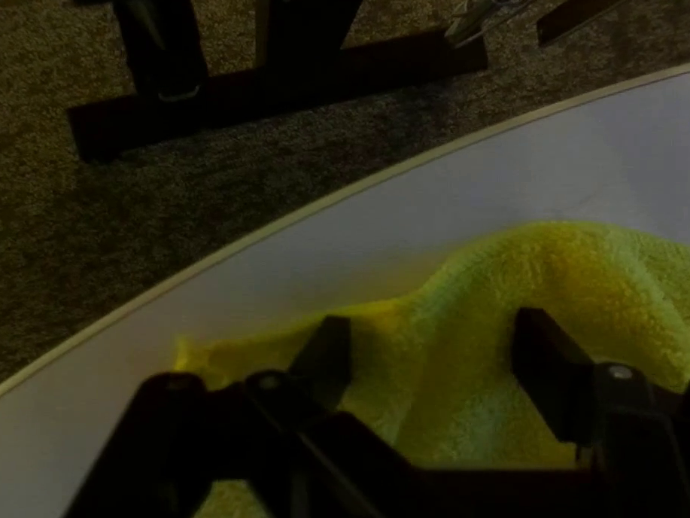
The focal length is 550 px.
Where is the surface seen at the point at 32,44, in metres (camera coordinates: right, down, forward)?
(-0.460, -0.316, 0.803)

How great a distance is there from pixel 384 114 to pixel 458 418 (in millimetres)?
752

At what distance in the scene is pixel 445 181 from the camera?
0.17 meters

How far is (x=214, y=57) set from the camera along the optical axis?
0.79 m

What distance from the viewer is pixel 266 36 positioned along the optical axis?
1.525ft

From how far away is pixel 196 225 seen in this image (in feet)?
2.81

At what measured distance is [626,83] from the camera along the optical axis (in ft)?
0.56

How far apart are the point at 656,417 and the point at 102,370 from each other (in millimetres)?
136

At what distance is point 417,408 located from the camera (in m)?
0.16

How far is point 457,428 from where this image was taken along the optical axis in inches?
6.30

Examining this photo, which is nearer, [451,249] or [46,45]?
[451,249]

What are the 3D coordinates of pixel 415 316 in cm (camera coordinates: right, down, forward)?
(1.9, 1.6, 15.2)

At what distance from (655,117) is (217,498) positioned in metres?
0.16

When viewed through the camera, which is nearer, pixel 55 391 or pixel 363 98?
pixel 55 391

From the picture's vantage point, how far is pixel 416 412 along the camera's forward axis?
159 mm

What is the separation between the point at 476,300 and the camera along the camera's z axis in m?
0.16

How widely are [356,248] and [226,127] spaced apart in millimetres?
723

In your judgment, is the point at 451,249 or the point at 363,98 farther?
the point at 363,98

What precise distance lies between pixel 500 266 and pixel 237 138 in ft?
2.43

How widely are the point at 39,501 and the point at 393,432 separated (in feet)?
0.34

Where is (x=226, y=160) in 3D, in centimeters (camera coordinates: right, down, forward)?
(-18.2, -15.2, 84.7)
